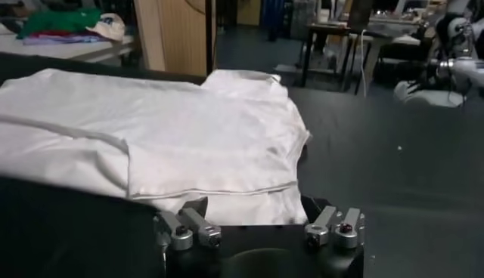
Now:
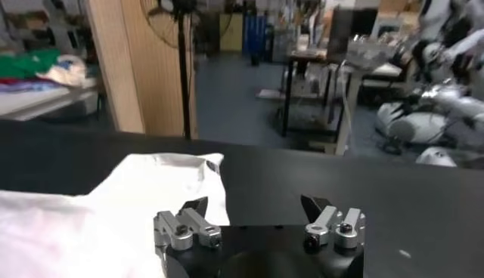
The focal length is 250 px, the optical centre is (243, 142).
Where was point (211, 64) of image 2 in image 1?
[228, 38]
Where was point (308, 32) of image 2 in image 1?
[329, 7]
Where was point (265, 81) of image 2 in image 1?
[281, 57]
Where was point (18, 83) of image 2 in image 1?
[71, 35]
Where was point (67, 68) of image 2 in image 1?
[110, 24]
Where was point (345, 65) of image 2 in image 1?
[365, 34]
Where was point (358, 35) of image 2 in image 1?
[380, 10]
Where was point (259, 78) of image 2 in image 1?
[276, 53]
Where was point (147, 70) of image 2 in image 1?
[171, 36]
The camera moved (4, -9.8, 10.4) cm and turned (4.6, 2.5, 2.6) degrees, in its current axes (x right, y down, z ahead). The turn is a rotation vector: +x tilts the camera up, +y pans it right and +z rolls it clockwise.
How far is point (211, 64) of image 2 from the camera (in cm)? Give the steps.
Match in image 1: (228, 38)
Lens distortion: small
Corrected for the turn = (228, 38) rotated by (-4.6, -2.5, -2.6) degrees = (213, 61)
Disparity in y = 61 - 64 = -3 px, too small to triangulate
Depth: about 530.5 cm
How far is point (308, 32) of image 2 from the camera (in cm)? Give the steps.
Match in image 1: (329, 7)
Lens distortion: small
Corrected for the turn = (329, 7) rotated by (-4.6, -2.5, -2.6) degrees = (308, 30)
Disparity in y = 30 - 32 = -2 px, too small to triangulate
Depth: about 367.4 cm
